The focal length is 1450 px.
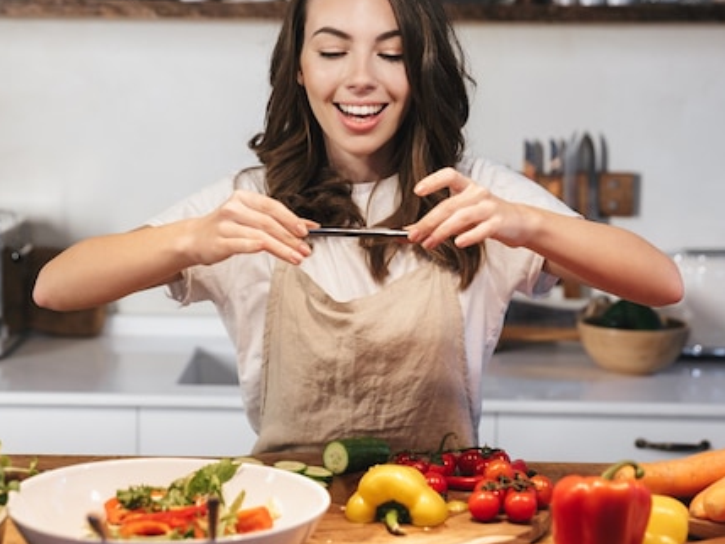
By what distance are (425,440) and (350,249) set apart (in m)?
0.35

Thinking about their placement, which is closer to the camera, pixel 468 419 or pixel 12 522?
pixel 12 522

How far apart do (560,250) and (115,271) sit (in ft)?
2.19

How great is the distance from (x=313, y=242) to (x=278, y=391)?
264mm

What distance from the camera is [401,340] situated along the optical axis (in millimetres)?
2375

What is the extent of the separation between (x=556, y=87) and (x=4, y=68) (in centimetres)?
149

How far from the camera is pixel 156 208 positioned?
13.0 feet

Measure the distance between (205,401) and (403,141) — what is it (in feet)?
3.46

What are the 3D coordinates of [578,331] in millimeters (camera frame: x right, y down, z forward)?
(553, 153, 3713)

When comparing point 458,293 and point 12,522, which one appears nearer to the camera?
point 12,522

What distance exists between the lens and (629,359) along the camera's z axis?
3481 millimetres

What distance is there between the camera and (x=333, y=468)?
6.72 feet

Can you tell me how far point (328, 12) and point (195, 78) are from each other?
5.35 ft

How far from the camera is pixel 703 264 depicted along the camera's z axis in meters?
3.62

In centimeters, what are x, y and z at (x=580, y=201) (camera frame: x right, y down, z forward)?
(58, -19, 388)

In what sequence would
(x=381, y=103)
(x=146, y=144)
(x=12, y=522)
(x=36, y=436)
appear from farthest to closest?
(x=146, y=144), (x=36, y=436), (x=381, y=103), (x=12, y=522)

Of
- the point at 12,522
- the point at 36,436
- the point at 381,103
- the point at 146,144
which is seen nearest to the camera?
the point at 12,522

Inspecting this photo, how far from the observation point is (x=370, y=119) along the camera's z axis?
90.7 inches

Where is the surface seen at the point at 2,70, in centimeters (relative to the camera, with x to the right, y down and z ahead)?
(-97, -54, 391)

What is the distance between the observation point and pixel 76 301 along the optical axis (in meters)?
2.27

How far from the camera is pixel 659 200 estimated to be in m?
3.93

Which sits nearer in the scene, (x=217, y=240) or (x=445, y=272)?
(x=217, y=240)

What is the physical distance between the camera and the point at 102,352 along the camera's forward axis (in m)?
3.75
